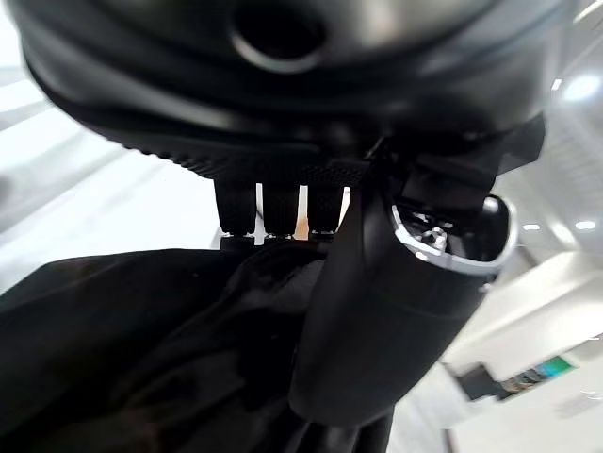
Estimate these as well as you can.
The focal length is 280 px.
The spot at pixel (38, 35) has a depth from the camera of 4.8 centimetres.
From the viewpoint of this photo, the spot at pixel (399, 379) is 8.6 centimetres away.
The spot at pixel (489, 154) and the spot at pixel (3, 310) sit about 16.8 centimetres from each other.
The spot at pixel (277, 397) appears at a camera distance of 10.2 centimetres.
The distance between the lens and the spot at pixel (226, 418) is 9.6 centimetres.
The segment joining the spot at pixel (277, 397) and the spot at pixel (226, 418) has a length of 1.8 centimetres.
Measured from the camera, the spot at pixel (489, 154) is 6.9 centimetres away.
